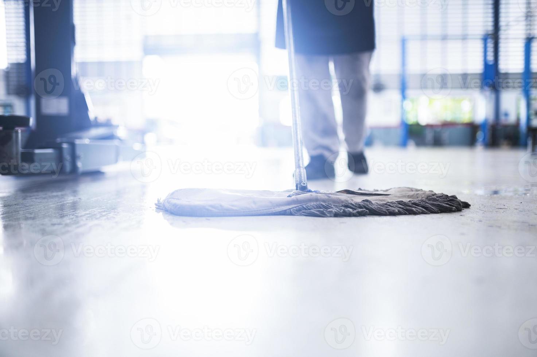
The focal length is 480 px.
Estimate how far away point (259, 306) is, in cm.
75.7
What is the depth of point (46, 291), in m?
0.779
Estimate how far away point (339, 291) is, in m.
0.774
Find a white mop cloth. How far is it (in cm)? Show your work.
Location: (308, 202)
Opposite edges: (155, 204), (469, 204)
Span in the image = 469 − 155 = 314 px
Actual span ≈ 70.2 cm
Distance from the camera = focal length × actual span / span in the image = 480 × 70.2 / 314 = 107.3 cm
